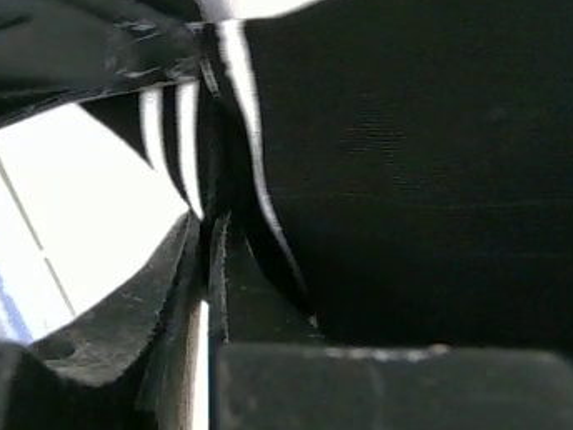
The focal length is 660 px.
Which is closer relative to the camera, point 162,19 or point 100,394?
point 100,394

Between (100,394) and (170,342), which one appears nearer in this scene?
(100,394)

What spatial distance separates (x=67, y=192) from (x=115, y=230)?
3.3 cm

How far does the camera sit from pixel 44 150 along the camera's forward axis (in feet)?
0.780

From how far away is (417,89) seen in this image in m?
0.100

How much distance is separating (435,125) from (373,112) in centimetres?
1.2

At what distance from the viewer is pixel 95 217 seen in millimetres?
225

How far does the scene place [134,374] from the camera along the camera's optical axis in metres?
0.064

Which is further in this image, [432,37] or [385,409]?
[432,37]

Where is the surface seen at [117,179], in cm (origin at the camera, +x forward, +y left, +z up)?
(20.2, 5.3, 1.1)

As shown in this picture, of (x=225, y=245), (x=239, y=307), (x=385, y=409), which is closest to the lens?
(x=385, y=409)

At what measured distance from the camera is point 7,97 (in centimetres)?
12.8

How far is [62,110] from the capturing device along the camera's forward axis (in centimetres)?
21.3

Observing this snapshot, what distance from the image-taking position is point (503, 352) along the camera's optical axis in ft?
0.118

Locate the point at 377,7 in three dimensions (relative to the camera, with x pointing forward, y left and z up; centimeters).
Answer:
(10.4, -1.5, 3.4)

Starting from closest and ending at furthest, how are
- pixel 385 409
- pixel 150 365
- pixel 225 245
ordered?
pixel 385 409 → pixel 150 365 → pixel 225 245

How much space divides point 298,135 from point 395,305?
35 millimetres

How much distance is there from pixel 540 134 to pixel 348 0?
0.040 m

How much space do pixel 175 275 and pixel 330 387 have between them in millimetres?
73

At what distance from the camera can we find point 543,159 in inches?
3.51

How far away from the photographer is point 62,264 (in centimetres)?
26.6

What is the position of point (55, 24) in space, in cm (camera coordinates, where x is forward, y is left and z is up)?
(11.7, 4.3, 3.6)
